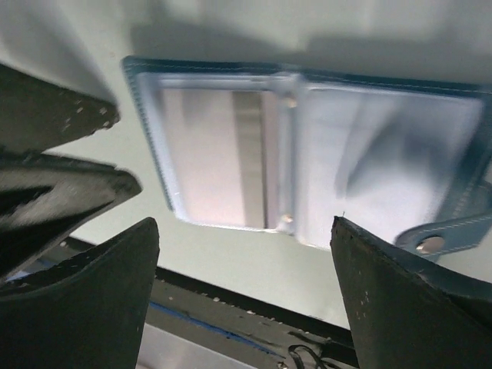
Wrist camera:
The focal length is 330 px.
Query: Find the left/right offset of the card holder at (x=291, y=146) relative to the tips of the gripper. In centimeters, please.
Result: Relative to the jaws, the side-to-side position of the card holder is 2.2 cm to the right.
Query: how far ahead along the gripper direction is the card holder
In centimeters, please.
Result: Along the gripper's pointing direction, the card holder lies ahead of the fingertips by 3.0 cm.
